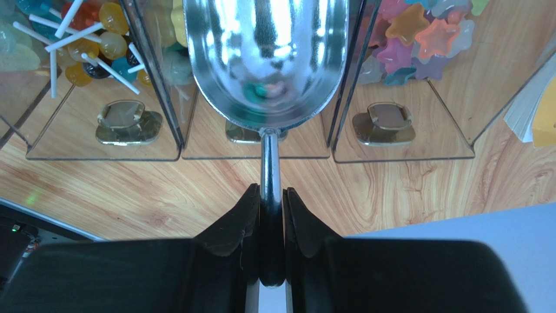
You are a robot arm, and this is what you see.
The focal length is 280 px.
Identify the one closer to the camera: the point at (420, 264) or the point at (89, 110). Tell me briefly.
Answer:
Should be the point at (420, 264).
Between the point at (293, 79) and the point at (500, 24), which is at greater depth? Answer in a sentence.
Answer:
That's the point at (500, 24).
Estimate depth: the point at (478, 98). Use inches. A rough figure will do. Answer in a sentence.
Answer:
It's roughly 8 inches from the lens.
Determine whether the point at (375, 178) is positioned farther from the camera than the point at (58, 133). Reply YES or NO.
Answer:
YES.
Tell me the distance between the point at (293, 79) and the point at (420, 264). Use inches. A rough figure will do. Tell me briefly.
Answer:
About 4 inches, straight-line.
